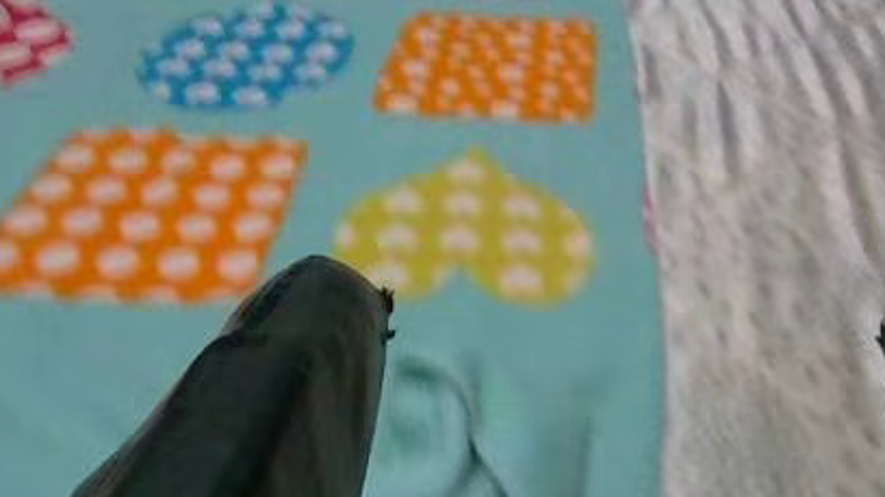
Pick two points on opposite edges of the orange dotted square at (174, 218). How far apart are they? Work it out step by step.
True size: about 13.9 cm
Edges: (9, 209), (279, 224)
Size in pixels = sqrt((279 - 9)^2 + (224 - 209)^2) = 270 px
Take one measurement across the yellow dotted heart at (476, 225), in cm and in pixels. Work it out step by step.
True size: about 12.7 cm
Edges: (345, 217), (588, 232)
Size in pixels = sqrt((588 - 345)^2 + (232 - 217)^2) = 243 px
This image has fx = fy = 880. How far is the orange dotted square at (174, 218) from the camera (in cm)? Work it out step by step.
Depth = focal length * true size / size in pixels = 880 * 13.9 / 270 = 45.3 cm
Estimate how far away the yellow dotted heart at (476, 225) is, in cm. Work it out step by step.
Depth = focal length * true size / size in pixels = 880 * 12.7 / 243 = 46.0 cm
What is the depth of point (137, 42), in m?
0.592
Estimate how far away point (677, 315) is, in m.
0.427
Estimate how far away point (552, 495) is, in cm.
31.6
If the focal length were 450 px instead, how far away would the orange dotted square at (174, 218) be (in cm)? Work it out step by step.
Depth = focal length * true size / size in pixels = 450 * 13.9 / 270 = 23.2 cm
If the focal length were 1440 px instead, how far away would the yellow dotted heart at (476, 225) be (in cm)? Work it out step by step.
Depth = focal length * true size / size in pixels = 1440 * 12.7 / 243 = 75.3 cm
